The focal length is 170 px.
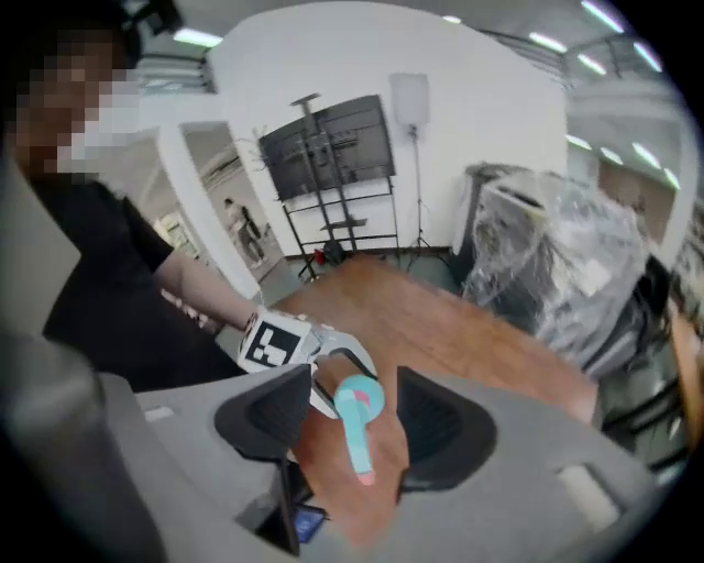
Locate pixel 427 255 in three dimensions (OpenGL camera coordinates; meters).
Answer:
(0.837, 0.319, -1.813)

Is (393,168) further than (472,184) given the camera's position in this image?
Yes

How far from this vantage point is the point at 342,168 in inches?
48.21

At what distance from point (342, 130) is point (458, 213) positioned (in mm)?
1224

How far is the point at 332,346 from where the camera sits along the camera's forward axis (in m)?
0.226

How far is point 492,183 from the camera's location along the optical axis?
49.7 cm

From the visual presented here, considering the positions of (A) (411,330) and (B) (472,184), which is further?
(B) (472,184)

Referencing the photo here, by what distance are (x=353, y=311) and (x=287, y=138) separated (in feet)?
5.066

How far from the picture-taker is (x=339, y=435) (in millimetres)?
255

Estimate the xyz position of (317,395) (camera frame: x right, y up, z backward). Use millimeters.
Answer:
(-54, -160, -206)

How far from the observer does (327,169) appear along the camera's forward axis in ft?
4.014

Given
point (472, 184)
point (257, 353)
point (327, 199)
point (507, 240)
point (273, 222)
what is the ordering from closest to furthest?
point (257, 353) → point (507, 240) → point (472, 184) → point (327, 199) → point (273, 222)

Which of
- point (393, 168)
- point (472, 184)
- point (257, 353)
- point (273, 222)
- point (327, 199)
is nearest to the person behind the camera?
point (257, 353)

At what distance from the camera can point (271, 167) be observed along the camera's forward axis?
125.6 cm

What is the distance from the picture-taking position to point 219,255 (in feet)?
5.109

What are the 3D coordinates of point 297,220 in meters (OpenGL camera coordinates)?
(-0.662, 0.724, -1.784)

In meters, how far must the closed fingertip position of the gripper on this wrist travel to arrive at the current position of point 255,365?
0.117

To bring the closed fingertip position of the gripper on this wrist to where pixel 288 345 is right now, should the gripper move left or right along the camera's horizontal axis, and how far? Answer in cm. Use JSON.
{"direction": "left", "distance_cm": 6.9}

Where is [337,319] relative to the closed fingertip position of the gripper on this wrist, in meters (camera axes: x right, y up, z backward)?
(-0.048, -0.059, -0.396)

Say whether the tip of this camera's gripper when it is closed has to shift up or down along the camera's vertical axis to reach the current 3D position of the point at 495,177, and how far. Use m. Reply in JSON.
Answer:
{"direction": "up", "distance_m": 0.673}

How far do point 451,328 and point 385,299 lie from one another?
0.217m

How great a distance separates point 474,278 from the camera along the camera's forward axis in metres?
0.652

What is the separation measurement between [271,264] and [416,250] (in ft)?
6.892

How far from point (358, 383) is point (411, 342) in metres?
0.230

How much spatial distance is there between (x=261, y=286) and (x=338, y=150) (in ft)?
5.989

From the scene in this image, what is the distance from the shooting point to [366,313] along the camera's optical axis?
19.58 inches

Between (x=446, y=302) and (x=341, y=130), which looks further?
(x=341, y=130)
